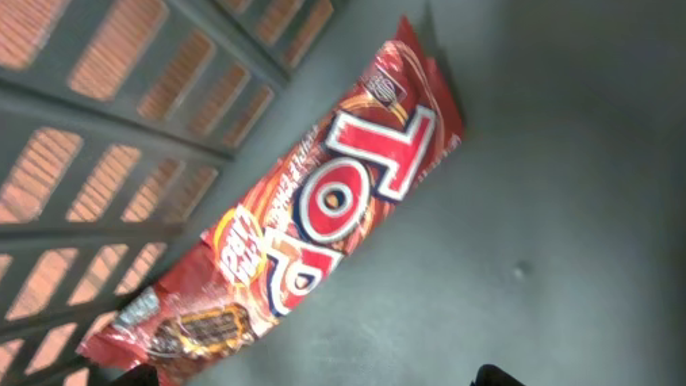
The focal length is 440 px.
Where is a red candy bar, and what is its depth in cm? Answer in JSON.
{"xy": [305, 217], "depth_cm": 16.0}
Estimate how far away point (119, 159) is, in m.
0.120
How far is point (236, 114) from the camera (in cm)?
15.3
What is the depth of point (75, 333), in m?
0.164
